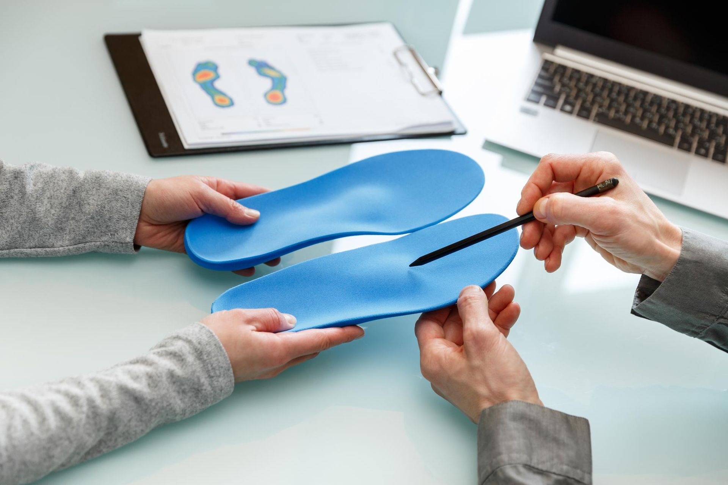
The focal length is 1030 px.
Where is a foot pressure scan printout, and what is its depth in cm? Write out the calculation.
Position in the image: (291, 83)
Edges: (156, 77), (437, 92)
Apparent size = √((437 − 156)² + (92 − 77)²) = 281 px
Actual size ≈ 27.0 cm
Distance = focal length × actual size / apparent size = 1030 × 27.0 / 281 = 99.0 cm
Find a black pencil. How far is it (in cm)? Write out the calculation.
Position in the image: (504, 226)
Edges: (410, 265), (618, 181)
Apparent size = √((618 − 410)² + (265 − 181)²) = 224 px
Actual size ≈ 17.1 cm
Distance = focal length × actual size / apparent size = 1030 × 17.1 / 224 = 78.6 cm
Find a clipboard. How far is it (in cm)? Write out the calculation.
Position in the image: (165, 125)
Edges: (124, 94), (456, 117)
Apparent size = √((456 − 124)² + (117 − 94)²) = 333 px
Actual size ≈ 30.5 cm
Distance = focal length × actual size / apparent size = 1030 × 30.5 / 333 = 94.3 cm
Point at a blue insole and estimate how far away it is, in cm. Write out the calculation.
Position in the image: (380, 277)
Edges: (212, 310), (518, 246)
Apparent size = √((518 − 212)² + (310 − 246)²) = 313 px
Actual size ≈ 23.7 cm
Distance = focal length × actual size / apparent size = 1030 × 23.7 / 313 = 78.0 cm
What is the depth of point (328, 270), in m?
0.786
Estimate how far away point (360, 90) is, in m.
0.991
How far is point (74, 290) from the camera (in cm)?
77.1
